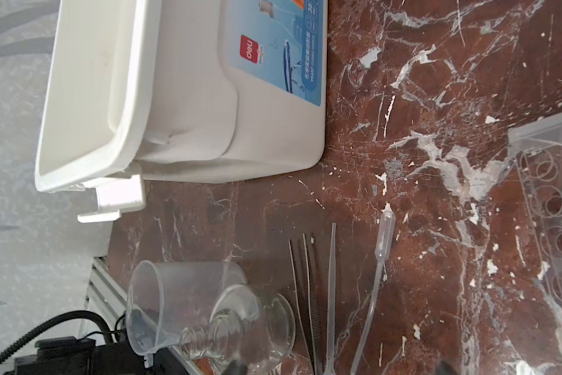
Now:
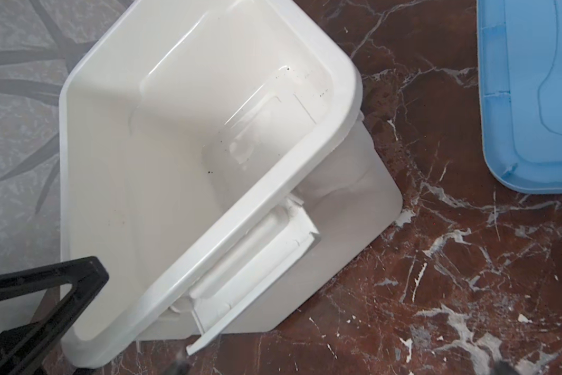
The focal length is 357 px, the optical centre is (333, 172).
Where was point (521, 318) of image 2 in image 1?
[488, 119]
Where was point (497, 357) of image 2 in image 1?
[466, 166]
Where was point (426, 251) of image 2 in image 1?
[393, 83]
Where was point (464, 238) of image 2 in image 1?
[429, 57]
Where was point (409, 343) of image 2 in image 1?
[384, 177]
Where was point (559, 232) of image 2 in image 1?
[527, 13]
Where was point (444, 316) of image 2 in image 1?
[413, 142]
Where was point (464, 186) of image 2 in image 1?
[427, 0]
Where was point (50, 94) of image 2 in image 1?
hidden
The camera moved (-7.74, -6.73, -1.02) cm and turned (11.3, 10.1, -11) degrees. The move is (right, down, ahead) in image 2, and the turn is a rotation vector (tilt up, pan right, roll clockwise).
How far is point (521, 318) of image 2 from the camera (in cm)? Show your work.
In image 1: (488, 119)
Lens distortion: small, but non-square pixels can throw off triangulation
Depth by eye: about 25.7 cm
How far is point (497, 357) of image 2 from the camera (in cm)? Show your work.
In image 1: (466, 166)
Lens distortion: small, but non-square pixels can throw off triangulation
Depth by eye: about 25.5 cm
